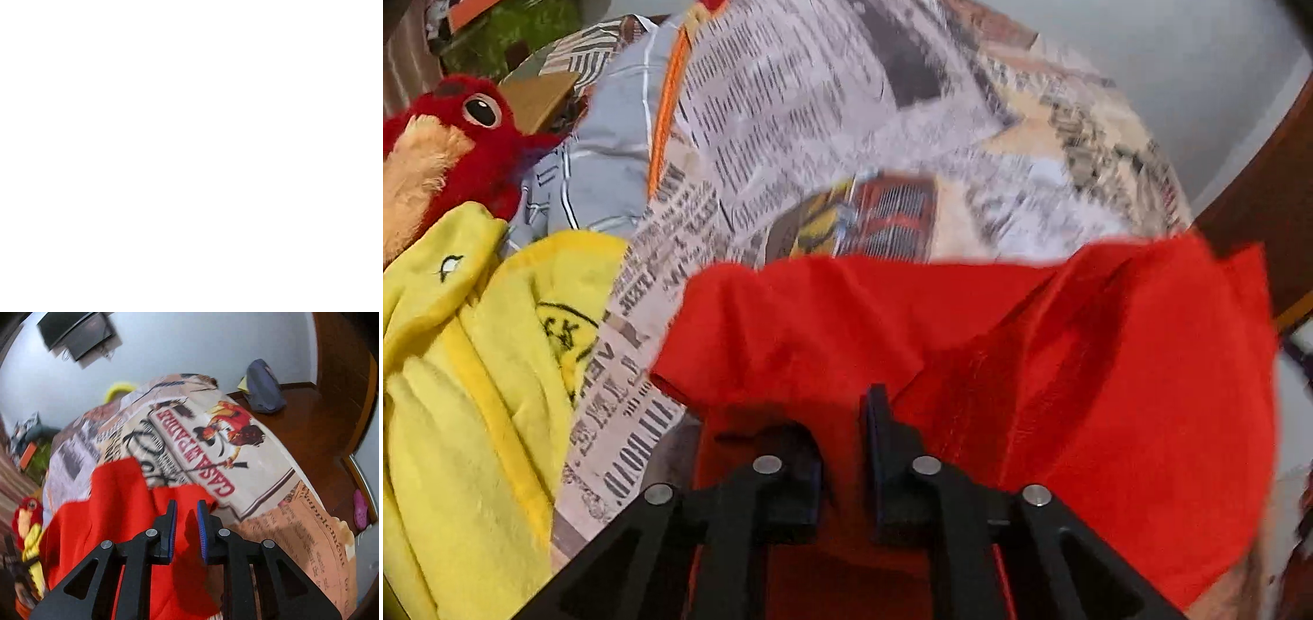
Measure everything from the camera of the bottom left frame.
(1) How distant is the point at (212, 393) from the dark bag located at (263, 385)? No need to be exact.
Solution: roughly 33 in
(2) Has the dark bag located at (263, 385) got more than 86 in of space between it and the camera?
Solution: no
(3) What's the camera depth reading for the point at (231, 483)? No need to be exact.
Solution: roughly 10 in
(4) What's the camera's distance to the point at (271, 493)? No need to be exact.
Solution: roughly 8 in
